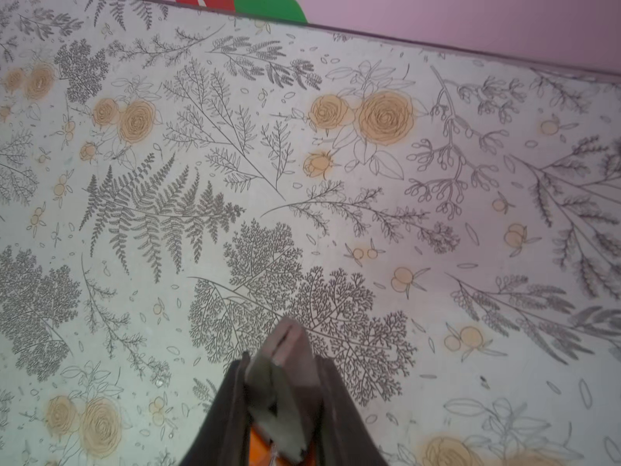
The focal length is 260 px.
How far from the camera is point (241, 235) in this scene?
19.4 cm

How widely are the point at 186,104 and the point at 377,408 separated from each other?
0.259m

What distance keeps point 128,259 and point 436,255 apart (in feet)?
0.767

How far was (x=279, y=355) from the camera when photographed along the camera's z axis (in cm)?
6.3

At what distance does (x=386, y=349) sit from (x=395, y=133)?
13.6cm

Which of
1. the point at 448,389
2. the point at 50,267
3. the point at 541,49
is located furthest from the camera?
the point at 50,267

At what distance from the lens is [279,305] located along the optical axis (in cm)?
18.4

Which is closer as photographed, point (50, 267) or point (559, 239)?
point (559, 239)

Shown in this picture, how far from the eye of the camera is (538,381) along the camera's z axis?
16.3cm

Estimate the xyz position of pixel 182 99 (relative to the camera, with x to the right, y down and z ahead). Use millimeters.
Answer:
(-114, -111, 218)

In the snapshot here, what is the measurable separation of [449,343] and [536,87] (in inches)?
6.36

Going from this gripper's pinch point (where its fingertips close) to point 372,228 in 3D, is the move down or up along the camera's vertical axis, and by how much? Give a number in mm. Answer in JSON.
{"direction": "up", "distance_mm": 52}

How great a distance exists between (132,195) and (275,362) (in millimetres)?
219

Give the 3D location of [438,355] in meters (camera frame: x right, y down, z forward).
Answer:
(0.076, 0.068, 0.169)

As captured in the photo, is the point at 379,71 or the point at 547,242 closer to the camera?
the point at 547,242

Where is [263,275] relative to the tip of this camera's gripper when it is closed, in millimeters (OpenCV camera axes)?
(-24, -21, 93)

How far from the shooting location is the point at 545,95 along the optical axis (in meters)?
0.183

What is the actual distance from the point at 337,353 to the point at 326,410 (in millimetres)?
118

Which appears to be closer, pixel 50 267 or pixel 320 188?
pixel 320 188

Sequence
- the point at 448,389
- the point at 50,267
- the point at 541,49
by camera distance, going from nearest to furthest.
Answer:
the point at 448,389 < the point at 541,49 < the point at 50,267

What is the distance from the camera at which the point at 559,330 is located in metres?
0.165

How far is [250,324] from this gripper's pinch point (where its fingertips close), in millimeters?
95

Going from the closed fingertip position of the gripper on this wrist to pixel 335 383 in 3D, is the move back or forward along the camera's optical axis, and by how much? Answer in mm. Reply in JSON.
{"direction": "back", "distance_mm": 24}

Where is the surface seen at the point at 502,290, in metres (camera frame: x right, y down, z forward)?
(0.112, 0.031, 0.171)

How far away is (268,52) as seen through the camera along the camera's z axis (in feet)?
0.701

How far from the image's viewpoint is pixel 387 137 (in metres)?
0.192

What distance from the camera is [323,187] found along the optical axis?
19.2 centimetres
